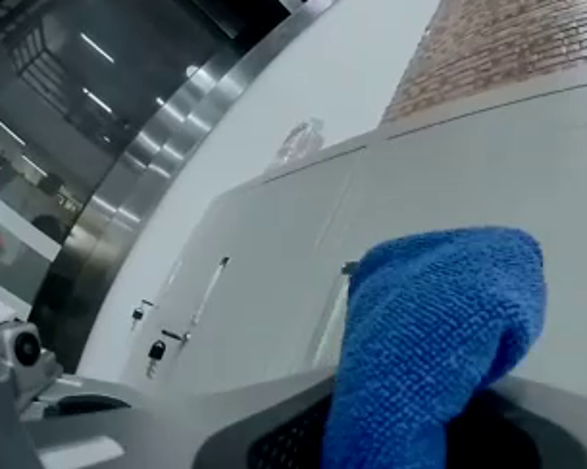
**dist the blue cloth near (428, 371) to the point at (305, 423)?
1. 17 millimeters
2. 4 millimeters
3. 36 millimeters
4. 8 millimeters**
3

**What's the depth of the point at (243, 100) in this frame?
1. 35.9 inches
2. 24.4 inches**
1

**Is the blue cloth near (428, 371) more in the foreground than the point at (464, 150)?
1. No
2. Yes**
2

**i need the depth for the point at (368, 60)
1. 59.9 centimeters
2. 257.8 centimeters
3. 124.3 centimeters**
3

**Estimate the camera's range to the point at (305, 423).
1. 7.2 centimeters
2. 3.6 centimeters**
1

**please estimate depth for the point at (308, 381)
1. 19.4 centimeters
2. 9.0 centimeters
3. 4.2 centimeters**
1

